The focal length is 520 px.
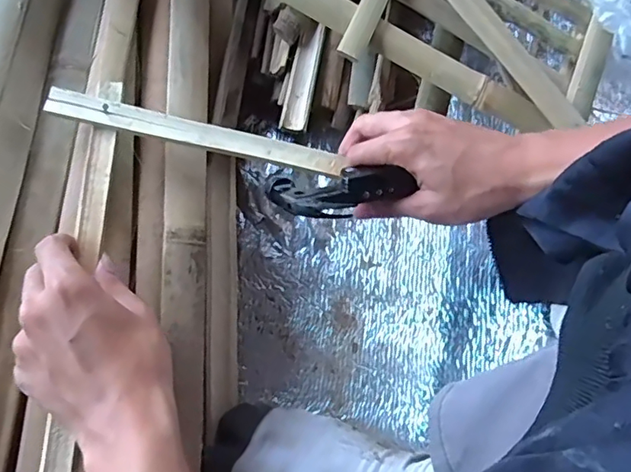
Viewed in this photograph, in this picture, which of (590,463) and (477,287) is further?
(477,287)

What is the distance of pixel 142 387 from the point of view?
0.295 m

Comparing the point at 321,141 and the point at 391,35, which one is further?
the point at 321,141

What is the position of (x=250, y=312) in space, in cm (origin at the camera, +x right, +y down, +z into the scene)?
(-6.0, 7.1, 48.7)

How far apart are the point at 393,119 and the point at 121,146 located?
21.2cm

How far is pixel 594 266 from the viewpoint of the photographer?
0.836 ft

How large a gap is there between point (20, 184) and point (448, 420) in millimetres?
347

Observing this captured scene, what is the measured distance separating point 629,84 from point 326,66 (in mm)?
306

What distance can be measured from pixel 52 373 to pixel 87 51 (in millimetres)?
267

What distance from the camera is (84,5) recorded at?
0.435 meters

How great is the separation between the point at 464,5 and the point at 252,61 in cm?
20.2

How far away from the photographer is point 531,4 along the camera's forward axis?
0.506 meters

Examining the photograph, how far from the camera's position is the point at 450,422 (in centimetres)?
32.7

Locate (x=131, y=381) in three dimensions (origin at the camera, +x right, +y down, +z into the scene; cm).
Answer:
(-10.4, 8.2, 29.5)

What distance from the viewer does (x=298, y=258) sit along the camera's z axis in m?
0.505

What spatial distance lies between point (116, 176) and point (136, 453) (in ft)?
0.737

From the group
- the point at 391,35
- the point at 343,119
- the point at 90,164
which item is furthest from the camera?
the point at 343,119

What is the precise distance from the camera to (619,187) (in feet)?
0.896

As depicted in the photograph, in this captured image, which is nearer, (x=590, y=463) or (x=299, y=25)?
(x=590, y=463)

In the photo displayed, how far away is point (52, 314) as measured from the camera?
297 millimetres

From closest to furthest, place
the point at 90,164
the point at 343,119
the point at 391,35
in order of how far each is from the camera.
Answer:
the point at 90,164 < the point at 391,35 < the point at 343,119

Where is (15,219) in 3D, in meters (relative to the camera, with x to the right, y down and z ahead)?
(-0.219, -0.012, 0.383)

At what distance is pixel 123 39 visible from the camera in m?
0.436
